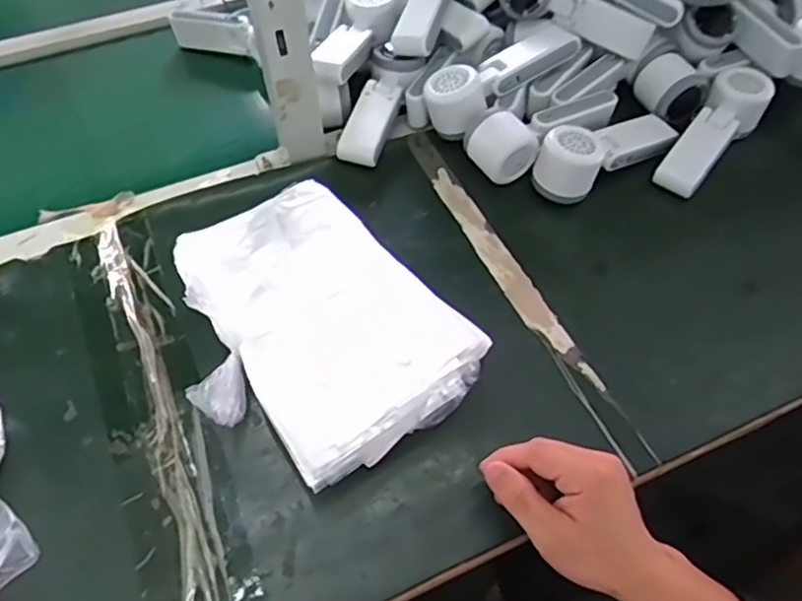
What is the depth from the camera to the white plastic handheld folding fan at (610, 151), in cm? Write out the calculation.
Opposite edges: (536, 191), (661, 119)
True size across the line of sight ≈ 14.5 cm
Size in pixels = sqrt((661 - 536)^2 + (191 - 119)^2) = 144 px
Focal length ≈ 630 px
Depth = focal length * true size / size in pixels = 630 * 14.5 / 144 = 63.4 cm
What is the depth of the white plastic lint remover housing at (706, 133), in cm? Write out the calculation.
Opposite edges: (756, 69), (676, 194)
True size across the line of sight ≈ 15.1 cm
Size in pixels = sqrt((756 - 676)^2 + (194 - 69)^2) = 148 px
Depth = focal length * true size / size in pixels = 630 * 15.1 / 148 = 64.3 cm
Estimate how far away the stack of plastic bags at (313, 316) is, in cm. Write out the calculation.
Opposite edges: (181, 234), (401, 439)
True size across the line of sight ≈ 24.0 cm
Size in pixels = sqrt((401 - 181)^2 + (439 - 234)^2) = 301 px
Depth = focal length * true size / size in pixels = 630 * 24.0 / 301 = 50.2 cm
